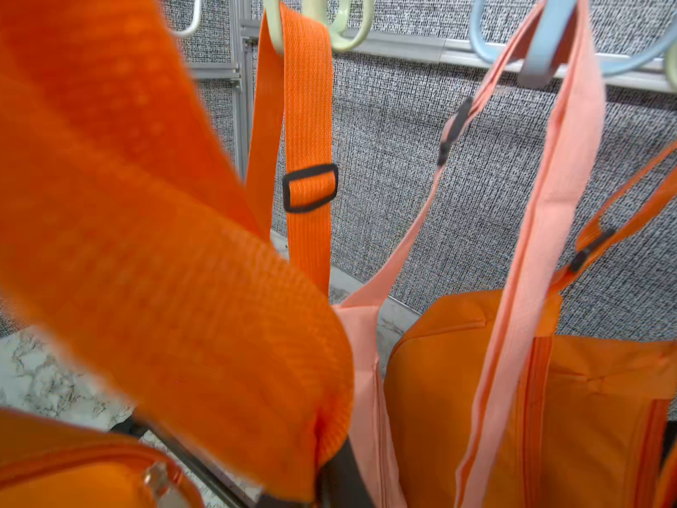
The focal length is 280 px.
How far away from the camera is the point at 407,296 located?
2.298ft

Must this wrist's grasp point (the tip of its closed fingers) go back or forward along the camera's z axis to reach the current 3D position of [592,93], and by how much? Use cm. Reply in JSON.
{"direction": "forward", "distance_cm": 2.3}

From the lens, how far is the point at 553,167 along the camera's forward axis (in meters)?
0.12

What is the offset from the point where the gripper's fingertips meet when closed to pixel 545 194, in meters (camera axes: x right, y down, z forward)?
(0.092, -0.072, 0.028)

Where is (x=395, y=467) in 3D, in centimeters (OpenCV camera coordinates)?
(5.8, 20.5, 30.3)

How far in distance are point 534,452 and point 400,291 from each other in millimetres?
468

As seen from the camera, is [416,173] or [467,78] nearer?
[467,78]

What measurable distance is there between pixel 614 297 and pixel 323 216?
20.80 inches

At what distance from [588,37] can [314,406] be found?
155 mm

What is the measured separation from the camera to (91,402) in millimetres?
415

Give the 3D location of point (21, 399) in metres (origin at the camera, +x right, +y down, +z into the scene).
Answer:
(-0.484, 0.208, 0.400)

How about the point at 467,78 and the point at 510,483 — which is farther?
the point at 467,78

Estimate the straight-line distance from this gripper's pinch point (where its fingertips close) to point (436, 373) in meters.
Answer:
0.20

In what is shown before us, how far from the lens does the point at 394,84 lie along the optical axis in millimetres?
532

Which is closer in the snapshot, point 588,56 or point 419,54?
point 588,56

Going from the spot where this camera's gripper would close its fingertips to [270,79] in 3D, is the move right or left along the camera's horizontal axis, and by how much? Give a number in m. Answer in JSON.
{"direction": "left", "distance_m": 0.039}

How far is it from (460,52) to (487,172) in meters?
0.18

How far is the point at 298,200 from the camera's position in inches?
7.98

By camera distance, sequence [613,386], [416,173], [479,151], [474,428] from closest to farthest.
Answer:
[474,428] < [613,386] < [479,151] < [416,173]

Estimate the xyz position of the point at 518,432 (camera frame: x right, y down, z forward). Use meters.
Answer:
(0.144, 0.135, 0.244)

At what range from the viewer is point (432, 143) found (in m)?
0.54

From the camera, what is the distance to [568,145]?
0.12 metres

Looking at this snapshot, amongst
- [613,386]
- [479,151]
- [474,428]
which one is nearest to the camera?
[474,428]

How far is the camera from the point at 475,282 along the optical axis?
60.3 centimetres

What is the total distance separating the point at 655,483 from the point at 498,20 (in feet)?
1.65

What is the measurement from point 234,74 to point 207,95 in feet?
0.27

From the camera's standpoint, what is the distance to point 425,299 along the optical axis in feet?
2.22
